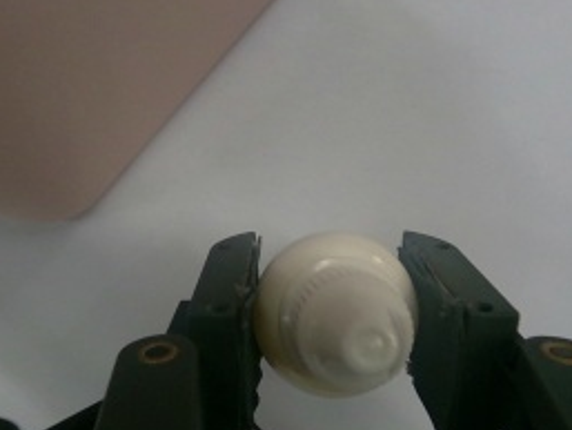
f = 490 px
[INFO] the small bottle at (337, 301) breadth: 0.027 m
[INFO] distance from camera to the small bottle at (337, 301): 0.077 m
